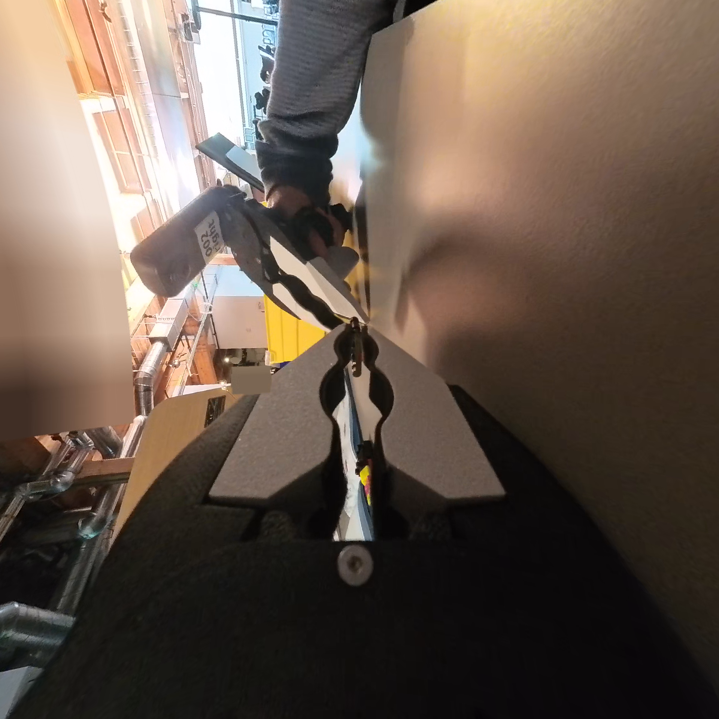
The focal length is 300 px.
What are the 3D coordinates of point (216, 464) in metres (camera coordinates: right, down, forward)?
(-0.034, 0.025, 0.071)

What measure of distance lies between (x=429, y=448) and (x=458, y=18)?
0.154m

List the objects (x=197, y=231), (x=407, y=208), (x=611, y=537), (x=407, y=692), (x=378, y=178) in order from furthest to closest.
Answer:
1. (x=197, y=231)
2. (x=378, y=178)
3. (x=407, y=208)
4. (x=611, y=537)
5. (x=407, y=692)

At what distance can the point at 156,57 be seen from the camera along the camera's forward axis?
4.182 metres

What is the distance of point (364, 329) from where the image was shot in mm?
132

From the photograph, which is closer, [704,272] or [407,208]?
[704,272]

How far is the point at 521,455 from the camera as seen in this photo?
0.074 metres

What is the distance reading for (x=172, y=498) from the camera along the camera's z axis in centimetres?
6.4

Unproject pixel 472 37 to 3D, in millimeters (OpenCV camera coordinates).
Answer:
(39, -112, 105)

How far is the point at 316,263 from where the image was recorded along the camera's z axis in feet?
0.770

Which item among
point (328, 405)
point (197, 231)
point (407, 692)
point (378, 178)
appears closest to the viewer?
point (407, 692)

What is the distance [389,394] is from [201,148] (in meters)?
1.198

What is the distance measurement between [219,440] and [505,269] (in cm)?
9.4

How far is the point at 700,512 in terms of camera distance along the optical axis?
4.8cm

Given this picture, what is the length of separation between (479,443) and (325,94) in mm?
309

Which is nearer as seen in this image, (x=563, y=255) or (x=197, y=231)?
(x=563, y=255)

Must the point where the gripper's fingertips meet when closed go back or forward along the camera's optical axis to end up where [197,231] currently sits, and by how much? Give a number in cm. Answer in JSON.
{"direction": "forward", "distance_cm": 9.7}

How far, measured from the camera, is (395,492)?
7.2cm

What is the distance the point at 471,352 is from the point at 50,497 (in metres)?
3.695

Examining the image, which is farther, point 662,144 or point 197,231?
point 197,231

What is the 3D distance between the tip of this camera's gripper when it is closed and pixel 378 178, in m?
0.134

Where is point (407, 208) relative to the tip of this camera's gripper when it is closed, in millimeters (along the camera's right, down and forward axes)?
(26, -68, 13)

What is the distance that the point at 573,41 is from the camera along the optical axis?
6.8 cm

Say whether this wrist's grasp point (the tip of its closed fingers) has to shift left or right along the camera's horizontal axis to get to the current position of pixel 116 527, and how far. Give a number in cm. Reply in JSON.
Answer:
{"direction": "left", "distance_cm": 41.6}

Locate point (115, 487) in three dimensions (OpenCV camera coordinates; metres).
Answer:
(-2.373, 1.250, 2.939)

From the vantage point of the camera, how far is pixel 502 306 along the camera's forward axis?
92 millimetres

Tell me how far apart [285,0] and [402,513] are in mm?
343
